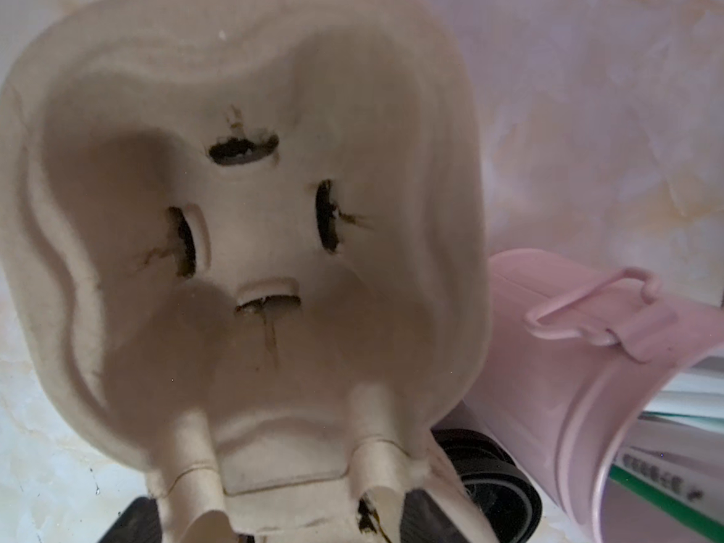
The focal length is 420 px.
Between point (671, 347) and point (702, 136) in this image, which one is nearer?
point (671, 347)

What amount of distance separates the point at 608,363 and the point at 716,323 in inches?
1.15

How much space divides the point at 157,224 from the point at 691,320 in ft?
0.54

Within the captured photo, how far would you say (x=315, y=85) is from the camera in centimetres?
10.1

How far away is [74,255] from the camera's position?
8.2 cm

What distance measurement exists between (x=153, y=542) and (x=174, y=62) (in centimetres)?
9.7

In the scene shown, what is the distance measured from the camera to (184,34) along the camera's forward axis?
0.256 ft

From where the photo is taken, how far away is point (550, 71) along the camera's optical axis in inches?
9.16

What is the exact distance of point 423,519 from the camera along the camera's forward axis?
86mm

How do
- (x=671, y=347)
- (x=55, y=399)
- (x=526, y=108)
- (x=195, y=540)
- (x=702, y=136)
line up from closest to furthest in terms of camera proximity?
(x=55, y=399) < (x=195, y=540) < (x=671, y=347) < (x=526, y=108) < (x=702, y=136)

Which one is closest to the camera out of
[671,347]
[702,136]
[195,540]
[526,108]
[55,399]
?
[55,399]

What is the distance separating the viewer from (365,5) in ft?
0.28

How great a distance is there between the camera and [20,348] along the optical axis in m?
0.19

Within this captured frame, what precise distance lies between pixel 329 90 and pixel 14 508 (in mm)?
279

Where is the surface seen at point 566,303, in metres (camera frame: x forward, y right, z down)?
(0.177, 0.075, 0.011)

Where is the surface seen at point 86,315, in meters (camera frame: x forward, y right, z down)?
(0.086, -0.064, 0.009)

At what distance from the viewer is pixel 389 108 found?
0.10 meters

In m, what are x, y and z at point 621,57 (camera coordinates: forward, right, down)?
(0.241, 0.126, -0.100)

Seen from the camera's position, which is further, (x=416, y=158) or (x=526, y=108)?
(x=526, y=108)

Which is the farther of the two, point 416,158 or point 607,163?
point 607,163

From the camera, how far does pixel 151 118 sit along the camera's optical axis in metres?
0.09

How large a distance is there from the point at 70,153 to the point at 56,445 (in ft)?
0.66

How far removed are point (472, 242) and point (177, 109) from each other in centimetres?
7.5
